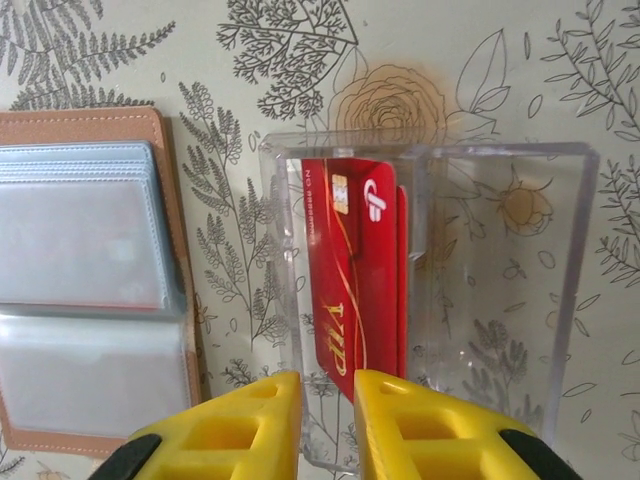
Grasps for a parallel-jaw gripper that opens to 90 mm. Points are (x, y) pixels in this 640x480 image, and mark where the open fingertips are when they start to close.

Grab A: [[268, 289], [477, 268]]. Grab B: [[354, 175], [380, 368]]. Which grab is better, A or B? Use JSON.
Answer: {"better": "A", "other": "finger_hits_object"}

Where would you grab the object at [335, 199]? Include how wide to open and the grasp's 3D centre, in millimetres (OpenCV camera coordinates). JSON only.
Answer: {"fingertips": [[333, 129], [370, 386]], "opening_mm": 90, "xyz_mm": [10, 10, 127]}

